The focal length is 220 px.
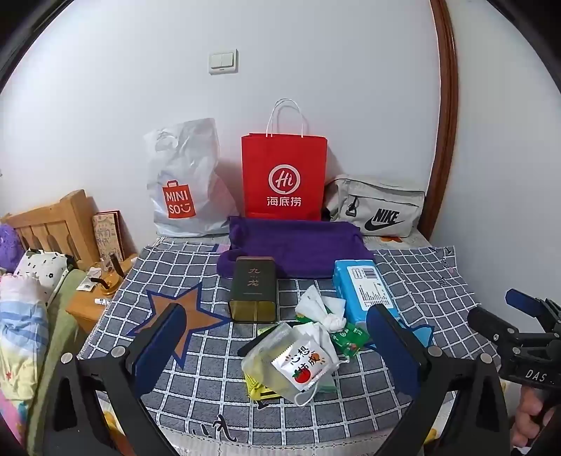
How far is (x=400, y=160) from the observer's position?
0.652 meters

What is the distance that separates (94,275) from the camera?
60.9 centimetres

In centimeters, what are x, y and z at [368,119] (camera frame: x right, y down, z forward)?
(30.4, -41.2, 58.0)

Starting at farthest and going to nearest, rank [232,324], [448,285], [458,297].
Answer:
[448,285]
[458,297]
[232,324]

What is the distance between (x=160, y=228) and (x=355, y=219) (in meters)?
0.588

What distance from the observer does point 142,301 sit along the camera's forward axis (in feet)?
1.247

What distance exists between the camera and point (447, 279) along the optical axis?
18.13 inches

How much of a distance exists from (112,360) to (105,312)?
421mm

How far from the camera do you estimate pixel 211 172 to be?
48.8 centimetres

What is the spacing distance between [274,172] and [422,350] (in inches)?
21.77

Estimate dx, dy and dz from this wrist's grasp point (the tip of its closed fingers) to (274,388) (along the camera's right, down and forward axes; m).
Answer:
(-0.003, 0.159, 0.111)

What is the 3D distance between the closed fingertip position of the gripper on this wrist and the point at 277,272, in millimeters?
329

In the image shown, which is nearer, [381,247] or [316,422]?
[316,422]

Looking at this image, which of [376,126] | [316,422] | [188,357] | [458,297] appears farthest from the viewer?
[376,126]

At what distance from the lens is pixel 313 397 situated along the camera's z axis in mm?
252

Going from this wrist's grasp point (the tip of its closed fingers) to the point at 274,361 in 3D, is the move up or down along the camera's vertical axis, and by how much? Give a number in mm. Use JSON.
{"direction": "down", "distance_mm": 123}

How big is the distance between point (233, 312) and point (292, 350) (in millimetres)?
135

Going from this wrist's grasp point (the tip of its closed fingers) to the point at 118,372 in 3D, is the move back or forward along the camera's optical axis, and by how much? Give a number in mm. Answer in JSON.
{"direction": "back", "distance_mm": 81}

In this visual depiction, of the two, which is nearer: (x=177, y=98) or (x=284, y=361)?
(x=284, y=361)

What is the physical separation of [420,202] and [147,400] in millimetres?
866

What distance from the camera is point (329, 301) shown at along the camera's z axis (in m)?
0.365

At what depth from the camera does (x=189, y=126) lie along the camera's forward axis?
408 mm

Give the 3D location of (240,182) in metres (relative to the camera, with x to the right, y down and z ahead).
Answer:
(-0.120, -0.201, 0.690)

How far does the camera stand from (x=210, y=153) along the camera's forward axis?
18.61 inches

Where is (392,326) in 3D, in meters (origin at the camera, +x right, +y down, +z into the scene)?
(0.051, 0.037, 0.080)

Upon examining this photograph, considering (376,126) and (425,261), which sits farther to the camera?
(376,126)

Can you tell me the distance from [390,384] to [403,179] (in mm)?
705
